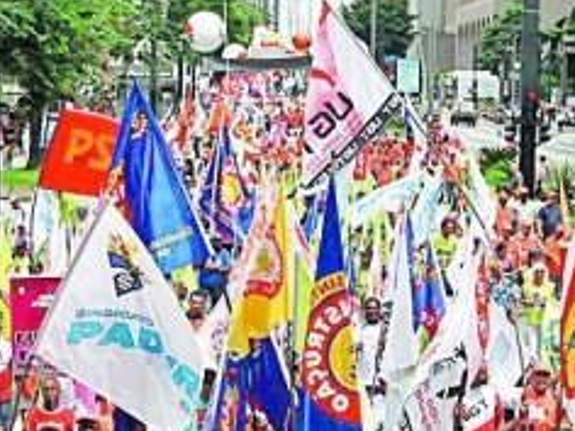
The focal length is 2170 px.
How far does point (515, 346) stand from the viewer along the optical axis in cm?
1494

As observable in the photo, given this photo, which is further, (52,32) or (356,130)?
(52,32)

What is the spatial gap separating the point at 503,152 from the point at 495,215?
87.4ft

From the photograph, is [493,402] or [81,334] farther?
[493,402]

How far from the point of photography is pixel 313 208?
1718 centimetres

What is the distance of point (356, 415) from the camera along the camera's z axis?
10.3 meters

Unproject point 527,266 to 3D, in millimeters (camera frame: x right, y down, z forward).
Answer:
(2295, 488, 20889)

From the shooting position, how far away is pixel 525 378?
45.6ft

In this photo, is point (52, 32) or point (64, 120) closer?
point (64, 120)

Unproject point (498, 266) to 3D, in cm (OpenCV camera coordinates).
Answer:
(193, 47, 2003)

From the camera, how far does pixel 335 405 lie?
10.3 m

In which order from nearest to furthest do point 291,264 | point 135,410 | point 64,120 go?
point 135,410 → point 291,264 → point 64,120

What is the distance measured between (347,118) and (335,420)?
7070 mm

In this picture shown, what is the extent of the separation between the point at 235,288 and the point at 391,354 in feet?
6.51

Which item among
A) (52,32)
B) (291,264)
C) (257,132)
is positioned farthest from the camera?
(257,132)

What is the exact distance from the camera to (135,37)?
7277 centimetres

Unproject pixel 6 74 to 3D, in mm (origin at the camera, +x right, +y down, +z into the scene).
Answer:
(-4683, -2350, 35973)

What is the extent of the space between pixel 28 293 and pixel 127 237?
342 cm

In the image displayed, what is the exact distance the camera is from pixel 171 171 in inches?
533

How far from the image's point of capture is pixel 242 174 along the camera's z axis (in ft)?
88.2

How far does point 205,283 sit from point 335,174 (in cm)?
374

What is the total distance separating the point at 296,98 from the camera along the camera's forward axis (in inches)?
2923

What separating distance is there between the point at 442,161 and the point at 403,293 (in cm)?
1395
